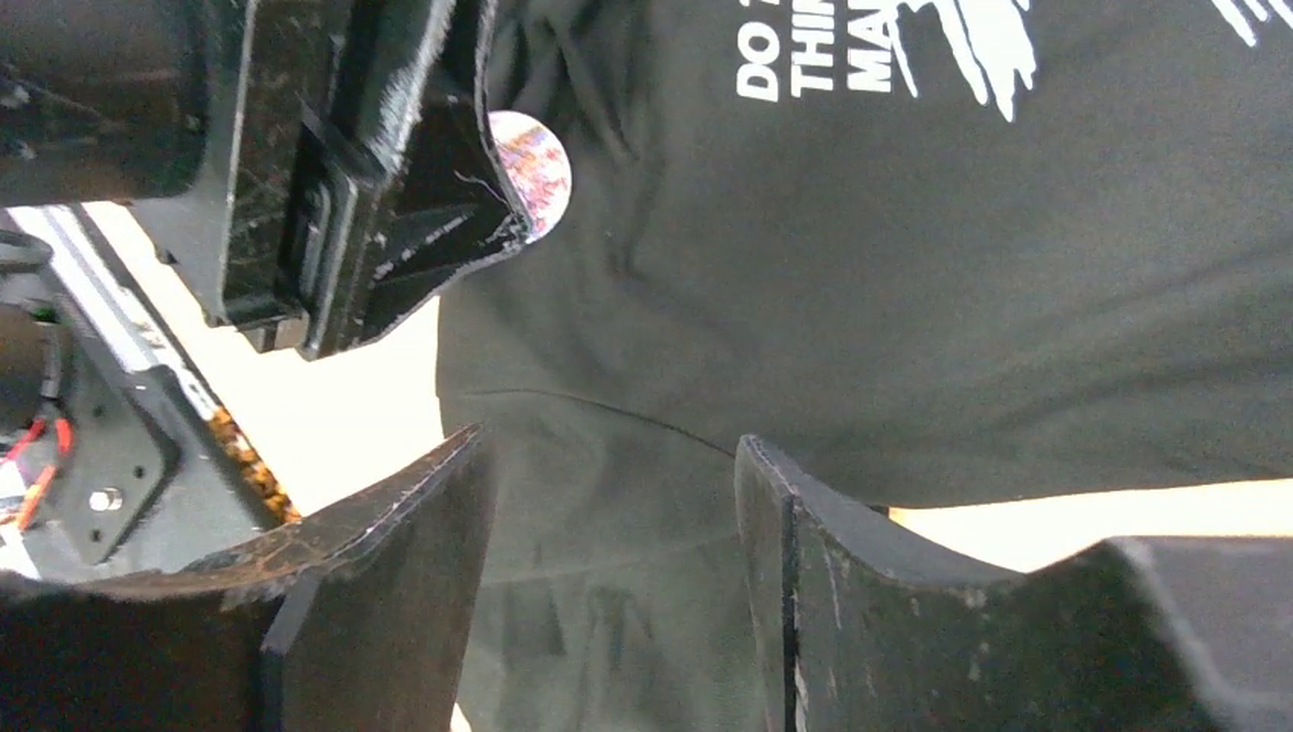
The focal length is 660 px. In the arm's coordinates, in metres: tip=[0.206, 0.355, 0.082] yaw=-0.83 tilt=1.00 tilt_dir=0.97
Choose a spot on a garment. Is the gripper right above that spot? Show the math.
Garment: at (918, 281)
Going straight down, the gripper lands at: (691, 433)
Error right in the image ≈ 0.069 m
Error up in the image ≈ 0.045 m
Image right, in the arm's axes = (cos(yaw), sin(yaw)) = (cos(-0.83), sin(-0.83)) = (0.675, -0.738)
Image up, in the arm's axes = (-sin(yaw), cos(yaw)) = (0.738, 0.675)
Move = error right * image right + error up * image up = 0.069 * (0.675, -0.738) + 0.045 * (0.738, 0.675) = (0.080, -0.021) m
New position = tip + move = (0.206, 0.355) + (0.080, -0.021) = (0.286, 0.334) m
Distance to move = sqrt(0.080^2 + (-0.021)^2) = 0.083 m
Lined up (within 0.02 m)? 0.083 >= 0.02, so no
